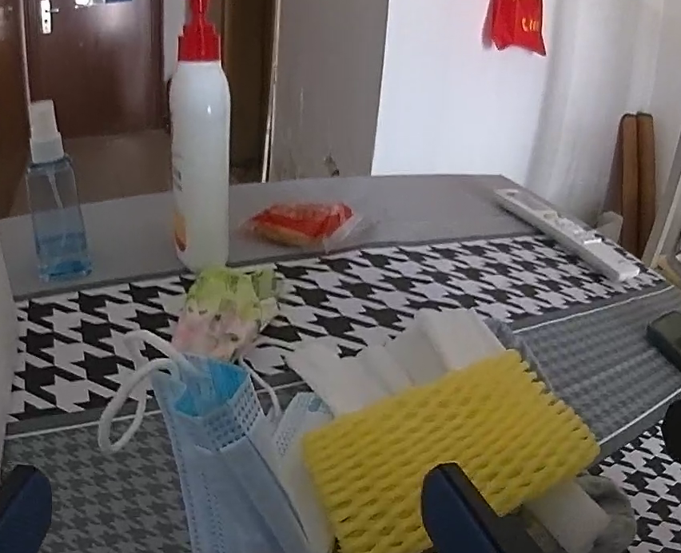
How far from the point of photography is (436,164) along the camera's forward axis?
61.80 inches

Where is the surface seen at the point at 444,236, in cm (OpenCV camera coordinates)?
(9.7, -3.7, 44.9)

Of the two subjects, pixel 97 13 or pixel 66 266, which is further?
pixel 97 13

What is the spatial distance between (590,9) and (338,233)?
186.2 centimetres

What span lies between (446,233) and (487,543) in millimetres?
397

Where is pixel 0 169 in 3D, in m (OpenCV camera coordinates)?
(-1.559, -0.557, 1.878)

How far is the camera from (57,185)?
283 millimetres

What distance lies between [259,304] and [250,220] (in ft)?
0.45

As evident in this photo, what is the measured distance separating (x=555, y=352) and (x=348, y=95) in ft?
4.42

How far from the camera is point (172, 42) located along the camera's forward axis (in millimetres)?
3251

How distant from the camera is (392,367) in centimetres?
27.4

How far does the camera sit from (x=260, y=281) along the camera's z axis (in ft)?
0.99

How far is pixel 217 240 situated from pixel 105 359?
117mm

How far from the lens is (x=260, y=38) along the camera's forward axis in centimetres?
250.6

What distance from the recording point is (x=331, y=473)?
0.18 meters

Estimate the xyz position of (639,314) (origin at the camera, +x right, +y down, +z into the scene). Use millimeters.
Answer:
(277, 25, 390)

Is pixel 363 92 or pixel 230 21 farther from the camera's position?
pixel 230 21

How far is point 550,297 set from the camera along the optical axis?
15.10 inches

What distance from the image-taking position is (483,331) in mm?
265

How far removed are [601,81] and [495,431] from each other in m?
2.10

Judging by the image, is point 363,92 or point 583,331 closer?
point 583,331

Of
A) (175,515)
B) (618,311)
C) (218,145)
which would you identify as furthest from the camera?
(618,311)

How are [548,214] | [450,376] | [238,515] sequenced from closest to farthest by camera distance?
[238,515]
[450,376]
[548,214]
